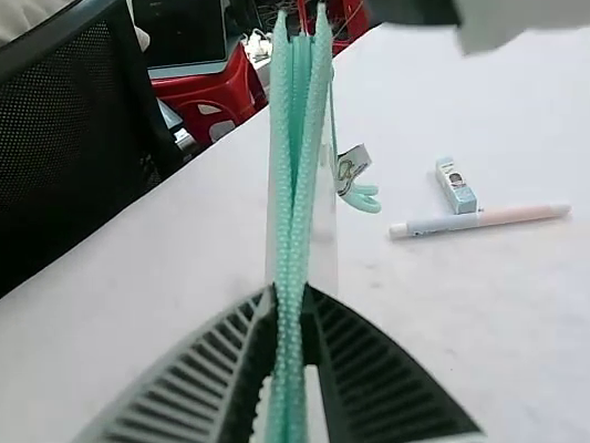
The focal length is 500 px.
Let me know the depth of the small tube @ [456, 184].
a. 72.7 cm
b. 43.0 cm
b
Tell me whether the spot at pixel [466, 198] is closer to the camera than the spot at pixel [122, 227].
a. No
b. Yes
b
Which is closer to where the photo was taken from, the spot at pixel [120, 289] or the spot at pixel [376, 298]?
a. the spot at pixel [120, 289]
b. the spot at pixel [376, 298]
b
